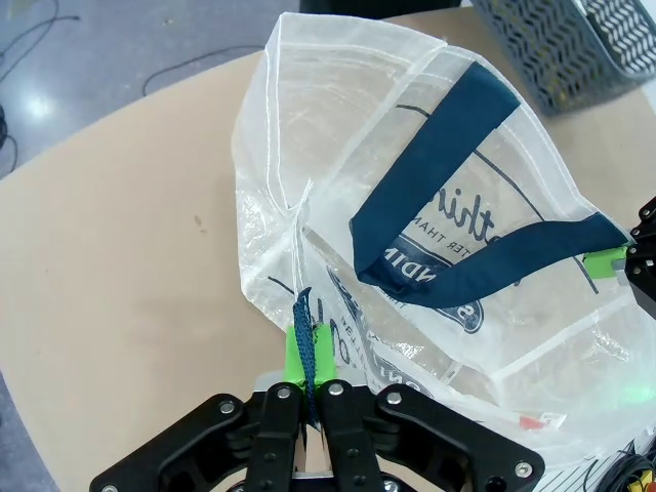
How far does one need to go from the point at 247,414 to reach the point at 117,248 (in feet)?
1.073

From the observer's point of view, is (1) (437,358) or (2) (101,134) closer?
(1) (437,358)

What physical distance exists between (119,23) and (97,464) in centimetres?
180.9

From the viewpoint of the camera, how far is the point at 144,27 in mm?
1331

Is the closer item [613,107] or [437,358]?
[437,358]

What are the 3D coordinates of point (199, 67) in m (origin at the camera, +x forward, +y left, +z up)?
(1.335, 0.527, 0.757)

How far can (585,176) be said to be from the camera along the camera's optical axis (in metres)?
0.446

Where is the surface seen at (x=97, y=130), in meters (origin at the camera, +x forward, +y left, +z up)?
(0.363, 0.270, 0.142)

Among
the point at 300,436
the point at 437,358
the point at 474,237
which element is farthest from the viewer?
the point at 437,358

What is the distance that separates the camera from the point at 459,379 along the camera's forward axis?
0.309 metres

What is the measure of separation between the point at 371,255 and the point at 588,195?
0.398m

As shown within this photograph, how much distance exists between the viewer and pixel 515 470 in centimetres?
6.7

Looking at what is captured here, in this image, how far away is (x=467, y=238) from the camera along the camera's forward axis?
0.236 metres

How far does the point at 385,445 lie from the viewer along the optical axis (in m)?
0.100

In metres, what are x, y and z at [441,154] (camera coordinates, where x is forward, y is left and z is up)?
(0.211, -0.068, 0.058)

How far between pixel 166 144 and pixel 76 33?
1.678 m

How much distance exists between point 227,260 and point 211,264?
0.017 m

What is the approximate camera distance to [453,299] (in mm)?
260

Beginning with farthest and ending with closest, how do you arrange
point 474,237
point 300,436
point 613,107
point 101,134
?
point 613,107 > point 101,134 > point 474,237 > point 300,436

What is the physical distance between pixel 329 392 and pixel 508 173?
0.541 feet

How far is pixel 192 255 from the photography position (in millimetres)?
363

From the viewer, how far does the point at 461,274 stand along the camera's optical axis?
246 millimetres

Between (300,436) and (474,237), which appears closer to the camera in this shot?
(300,436)
